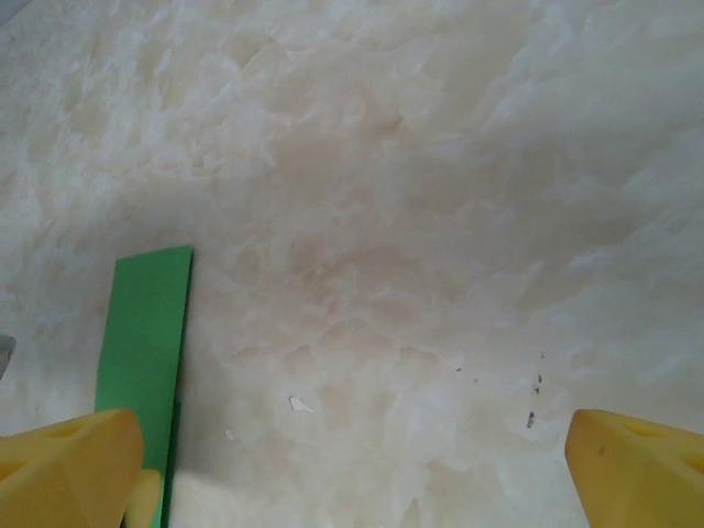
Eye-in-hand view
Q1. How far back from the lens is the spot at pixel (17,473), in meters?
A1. Approximately 0.066 m.

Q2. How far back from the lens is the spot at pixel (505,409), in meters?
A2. Approximately 0.172 m.

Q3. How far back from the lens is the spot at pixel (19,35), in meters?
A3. Approximately 0.572 m.

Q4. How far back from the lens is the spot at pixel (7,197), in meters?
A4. Approximately 0.489 m.

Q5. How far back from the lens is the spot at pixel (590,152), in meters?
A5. Approximately 0.174 m.

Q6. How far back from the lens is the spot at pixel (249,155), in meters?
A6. Approximately 0.282 m.

